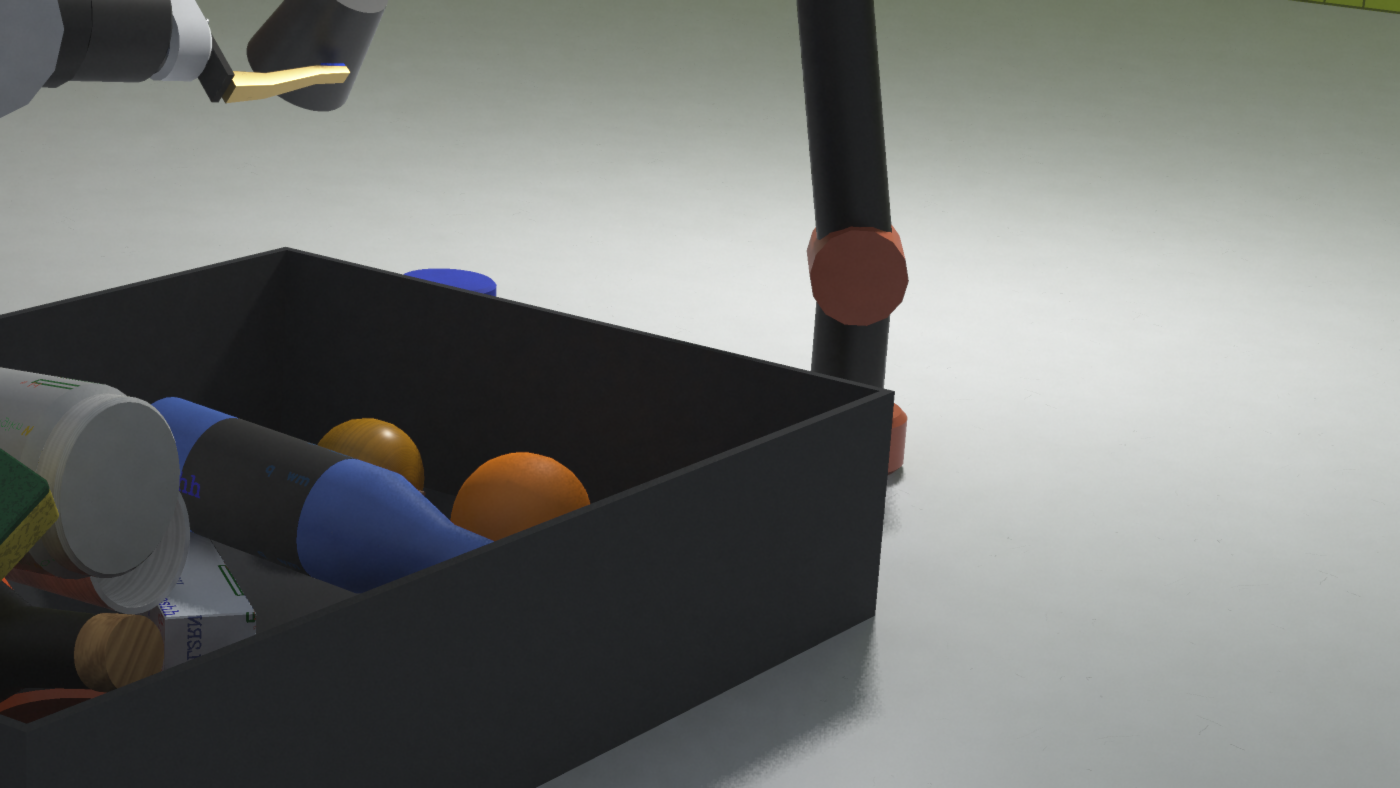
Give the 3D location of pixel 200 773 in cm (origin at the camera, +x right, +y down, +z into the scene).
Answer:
(-18.5, 14.1, 113.6)

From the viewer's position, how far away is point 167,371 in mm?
1673

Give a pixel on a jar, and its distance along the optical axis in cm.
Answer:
(91, 471), 126.9 cm

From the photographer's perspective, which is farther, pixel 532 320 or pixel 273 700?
pixel 532 320

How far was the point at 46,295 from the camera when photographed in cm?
206.9

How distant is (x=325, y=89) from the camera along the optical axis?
192.4cm

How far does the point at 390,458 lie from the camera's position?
1.599m

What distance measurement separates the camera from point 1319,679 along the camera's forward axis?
1527mm

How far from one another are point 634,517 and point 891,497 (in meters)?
0.433

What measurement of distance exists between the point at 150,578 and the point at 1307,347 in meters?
1.016

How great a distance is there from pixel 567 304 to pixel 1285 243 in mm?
666

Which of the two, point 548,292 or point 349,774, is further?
point 548,292

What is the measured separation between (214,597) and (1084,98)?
1.795m

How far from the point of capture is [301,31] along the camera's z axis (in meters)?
1.902

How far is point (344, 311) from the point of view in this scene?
5.650 feet

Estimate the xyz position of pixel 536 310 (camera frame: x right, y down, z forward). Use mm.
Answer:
(-88, -45, 1647)

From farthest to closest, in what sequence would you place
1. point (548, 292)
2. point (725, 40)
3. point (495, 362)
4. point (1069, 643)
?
point (725, 40)
point (548, 292)
point (495, 362)
point (1069, 643)

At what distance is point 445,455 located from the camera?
1.702m
